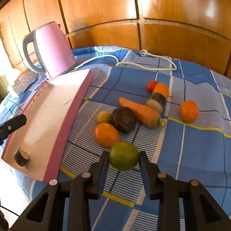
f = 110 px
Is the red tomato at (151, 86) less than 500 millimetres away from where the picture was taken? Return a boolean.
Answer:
true
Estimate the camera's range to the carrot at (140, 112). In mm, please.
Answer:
~175 millimetres
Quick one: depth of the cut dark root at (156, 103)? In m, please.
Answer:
~0.178 metres
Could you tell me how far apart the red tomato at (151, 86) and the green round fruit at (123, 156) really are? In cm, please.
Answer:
~17.7 centimetres
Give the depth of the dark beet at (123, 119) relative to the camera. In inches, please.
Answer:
~6.6 inches
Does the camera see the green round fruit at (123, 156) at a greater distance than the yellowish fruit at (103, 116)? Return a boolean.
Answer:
false
